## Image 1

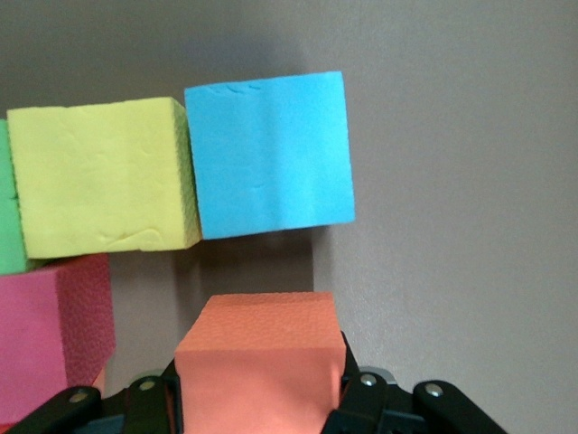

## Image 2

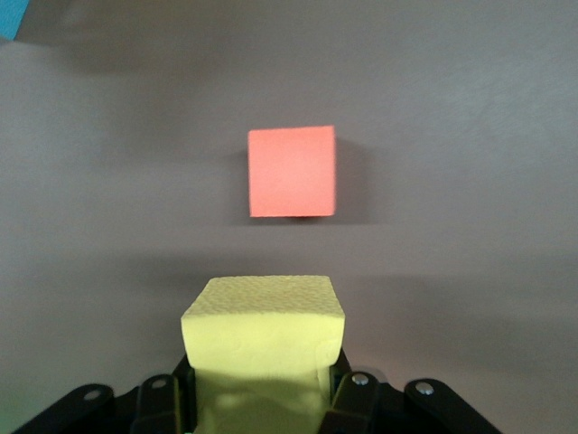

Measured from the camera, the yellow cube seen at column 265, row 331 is 0.119 meters away.
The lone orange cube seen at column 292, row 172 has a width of 0.062 meters.
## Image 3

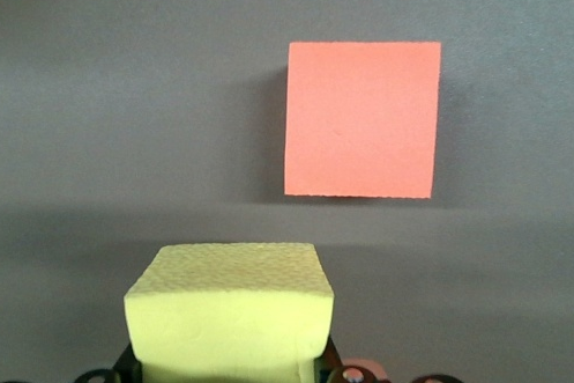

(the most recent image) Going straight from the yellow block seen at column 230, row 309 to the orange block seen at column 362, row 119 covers 0.097 meters.
